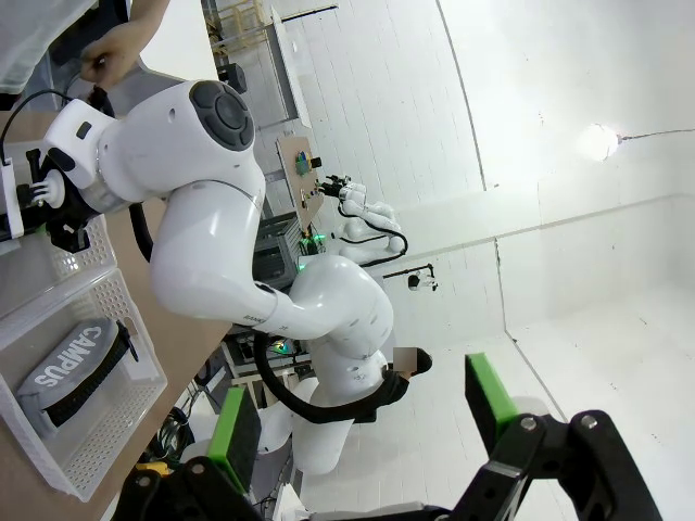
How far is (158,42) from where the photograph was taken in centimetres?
89.8

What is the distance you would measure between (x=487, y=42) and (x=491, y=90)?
480 mm

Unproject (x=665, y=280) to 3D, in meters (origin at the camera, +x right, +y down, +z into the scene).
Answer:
(3.806, 0.168, 3.655)

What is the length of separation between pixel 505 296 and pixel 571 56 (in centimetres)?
261.2

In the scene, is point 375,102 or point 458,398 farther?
point 375,102

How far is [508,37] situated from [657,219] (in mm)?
2589

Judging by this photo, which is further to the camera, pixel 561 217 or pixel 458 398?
pixel 561 217

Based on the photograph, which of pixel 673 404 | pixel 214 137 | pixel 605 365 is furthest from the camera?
pixel 605 365

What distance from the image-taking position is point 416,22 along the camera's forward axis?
316.9cm

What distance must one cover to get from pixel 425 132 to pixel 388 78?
2.043 ft

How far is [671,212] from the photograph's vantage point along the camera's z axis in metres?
3.40

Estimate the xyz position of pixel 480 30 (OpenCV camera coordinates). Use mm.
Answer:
(1245, -2230, 3121)

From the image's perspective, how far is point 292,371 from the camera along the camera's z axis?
2.92 metres

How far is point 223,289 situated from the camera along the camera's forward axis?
1.132ft

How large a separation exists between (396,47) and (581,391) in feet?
11.28

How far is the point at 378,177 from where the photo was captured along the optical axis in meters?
3.71

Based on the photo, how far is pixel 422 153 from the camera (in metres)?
3.59

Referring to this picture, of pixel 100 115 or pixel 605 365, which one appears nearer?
pixel 100 115

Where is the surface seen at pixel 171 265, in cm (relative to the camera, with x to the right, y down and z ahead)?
(-15.9, -0.1, 32.8)

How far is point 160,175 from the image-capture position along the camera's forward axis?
1.009ft

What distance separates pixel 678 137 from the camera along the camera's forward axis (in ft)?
10.17

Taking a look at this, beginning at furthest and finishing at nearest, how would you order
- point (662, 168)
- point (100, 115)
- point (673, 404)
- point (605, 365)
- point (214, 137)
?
point (662, 168)
point (605, 365)
point (673, 404)
point (100, 115)
point (214, 137)

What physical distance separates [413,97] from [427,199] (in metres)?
0.99
